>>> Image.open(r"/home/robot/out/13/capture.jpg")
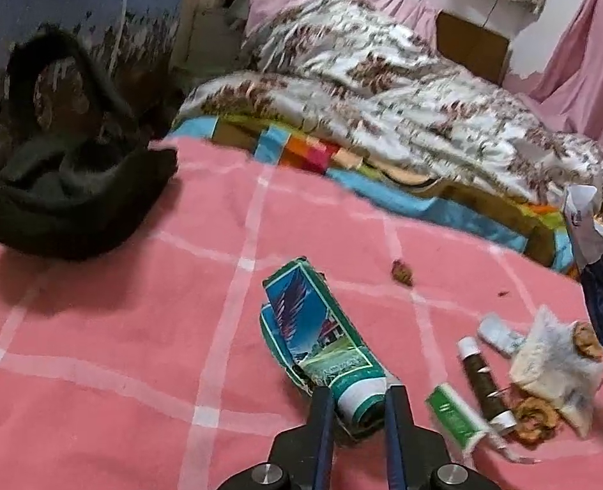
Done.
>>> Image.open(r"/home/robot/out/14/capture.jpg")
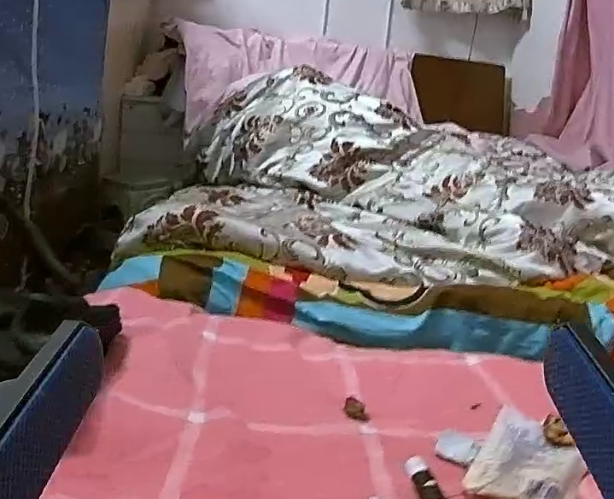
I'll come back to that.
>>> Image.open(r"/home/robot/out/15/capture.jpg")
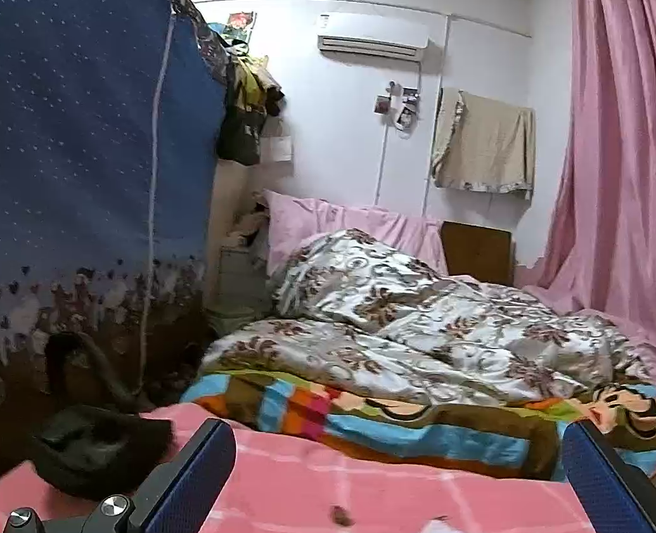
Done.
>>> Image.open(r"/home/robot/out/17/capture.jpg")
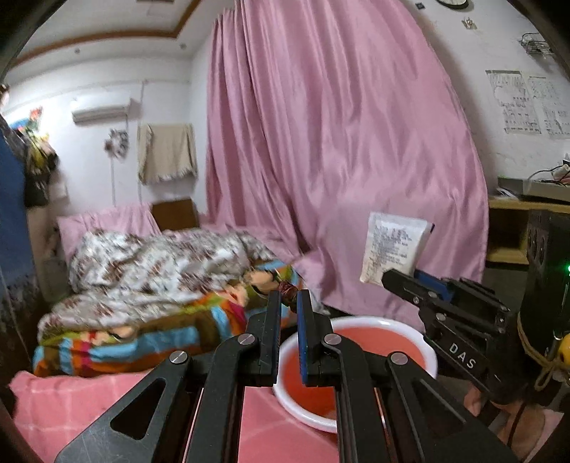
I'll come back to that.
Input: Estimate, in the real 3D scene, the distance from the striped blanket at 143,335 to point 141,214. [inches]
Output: I'd say 80.3in.
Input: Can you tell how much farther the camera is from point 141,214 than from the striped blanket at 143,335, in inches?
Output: Something like 61.2in.
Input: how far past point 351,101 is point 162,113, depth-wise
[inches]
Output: It's 58.4in deeper.
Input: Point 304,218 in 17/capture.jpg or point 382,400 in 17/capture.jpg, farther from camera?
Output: Point 304,218 in 17/capture.jpg is deeper.
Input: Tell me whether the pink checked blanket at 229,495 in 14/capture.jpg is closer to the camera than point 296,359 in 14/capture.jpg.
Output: yes
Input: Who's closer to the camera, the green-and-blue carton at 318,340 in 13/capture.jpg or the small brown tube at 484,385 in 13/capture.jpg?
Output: The green-and-blue carton is closer.
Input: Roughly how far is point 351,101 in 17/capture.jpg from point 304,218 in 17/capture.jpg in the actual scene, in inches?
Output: Approximately 25.2in.
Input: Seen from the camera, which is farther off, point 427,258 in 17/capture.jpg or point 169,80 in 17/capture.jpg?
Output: It would be point 169,80 in 17/capture.jpg.
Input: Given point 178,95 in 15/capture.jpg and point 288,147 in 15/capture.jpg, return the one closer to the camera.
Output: That's point 178,95 in 15/capture.jpg.
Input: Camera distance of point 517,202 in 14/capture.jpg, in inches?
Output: 41.5in, roughly.
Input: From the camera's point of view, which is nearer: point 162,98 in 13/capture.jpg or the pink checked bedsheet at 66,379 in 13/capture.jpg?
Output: The pink checked bedsheet at 66,379 in 13/capture.jpg sits closer.
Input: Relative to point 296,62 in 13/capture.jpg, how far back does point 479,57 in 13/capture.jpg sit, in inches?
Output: Estimated 39.4in.
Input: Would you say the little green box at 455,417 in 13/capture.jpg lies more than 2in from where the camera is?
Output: yes
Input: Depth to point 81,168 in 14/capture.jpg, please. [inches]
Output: I'd estimate 61.9in.
